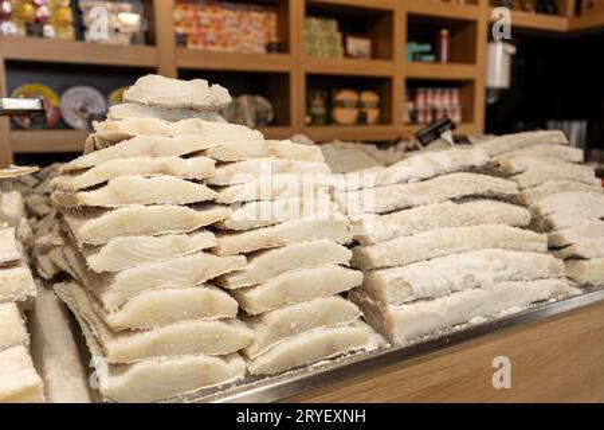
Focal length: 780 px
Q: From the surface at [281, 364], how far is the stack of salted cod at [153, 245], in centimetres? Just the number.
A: 21.3
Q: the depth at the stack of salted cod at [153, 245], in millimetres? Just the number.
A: 913
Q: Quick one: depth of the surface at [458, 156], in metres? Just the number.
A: 1.212
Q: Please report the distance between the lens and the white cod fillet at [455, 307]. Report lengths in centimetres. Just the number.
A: 106.5
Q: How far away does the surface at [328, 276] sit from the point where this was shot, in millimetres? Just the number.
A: 998
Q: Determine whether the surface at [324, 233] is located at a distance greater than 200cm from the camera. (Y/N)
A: N
